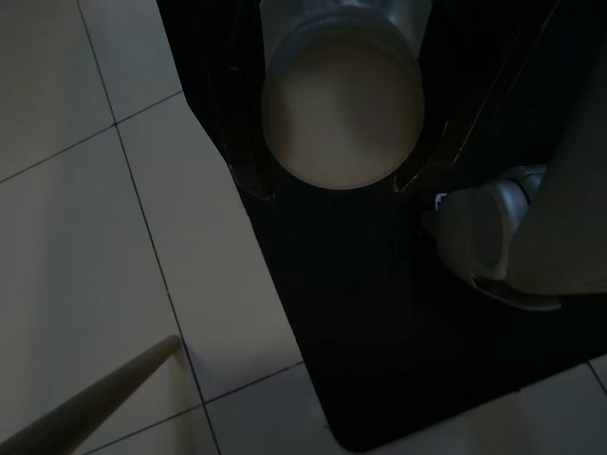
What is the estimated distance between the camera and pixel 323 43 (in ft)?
0.226

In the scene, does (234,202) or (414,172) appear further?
(234,202)

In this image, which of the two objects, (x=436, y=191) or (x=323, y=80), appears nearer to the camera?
(x=323, y=80)

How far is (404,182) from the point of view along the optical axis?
0.098 metres

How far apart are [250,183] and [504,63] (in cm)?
5.7

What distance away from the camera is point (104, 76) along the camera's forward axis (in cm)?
63.4

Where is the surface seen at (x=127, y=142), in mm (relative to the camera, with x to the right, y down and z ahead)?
(-284, -147, 602)

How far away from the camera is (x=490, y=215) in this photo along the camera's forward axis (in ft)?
0.859

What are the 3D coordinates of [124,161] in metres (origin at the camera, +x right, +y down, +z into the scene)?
(-0.286, -0.115, 0.596)

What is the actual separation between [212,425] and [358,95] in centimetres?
51.2

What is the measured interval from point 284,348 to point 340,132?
452mm

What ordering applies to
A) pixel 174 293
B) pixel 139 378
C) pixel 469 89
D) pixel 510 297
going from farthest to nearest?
pixel 174 293 > pixel 139 378 > pixel 510 297 > pixel 469 89

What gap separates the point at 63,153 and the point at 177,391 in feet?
1.421

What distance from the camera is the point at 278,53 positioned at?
0.242ft

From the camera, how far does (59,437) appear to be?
0.255 metres

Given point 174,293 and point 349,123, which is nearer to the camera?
point 349,123

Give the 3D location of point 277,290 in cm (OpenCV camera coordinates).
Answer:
(-3.6, 7.7, 51.0)

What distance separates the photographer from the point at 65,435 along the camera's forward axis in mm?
261

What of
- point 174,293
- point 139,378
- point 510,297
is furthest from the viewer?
point 174,293

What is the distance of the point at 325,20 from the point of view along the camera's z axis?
6.8 centimetres

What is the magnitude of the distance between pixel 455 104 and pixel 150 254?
0.547 meters

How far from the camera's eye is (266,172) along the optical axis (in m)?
0.092

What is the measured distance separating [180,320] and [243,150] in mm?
487
